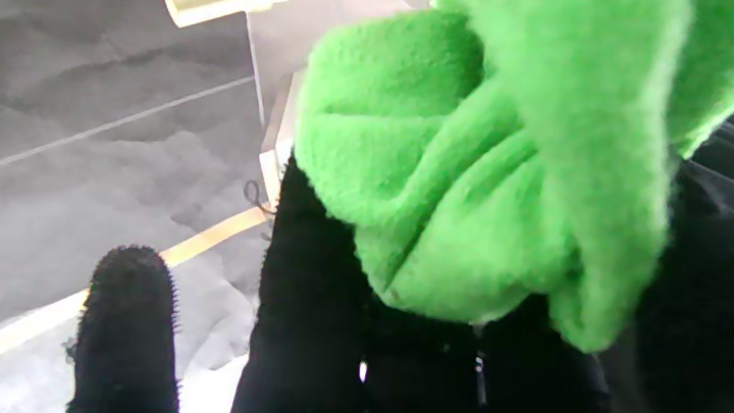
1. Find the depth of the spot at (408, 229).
8.8cm
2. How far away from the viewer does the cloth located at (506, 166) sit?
7.7cm
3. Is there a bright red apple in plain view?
No, there is no bright red apple in plain view.
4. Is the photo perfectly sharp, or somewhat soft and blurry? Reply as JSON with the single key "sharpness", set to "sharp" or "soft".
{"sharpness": "soft"}
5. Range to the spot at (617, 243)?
7.1cm
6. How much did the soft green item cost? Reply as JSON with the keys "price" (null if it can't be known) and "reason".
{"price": null, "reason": "The photo can't show what the item cost."}
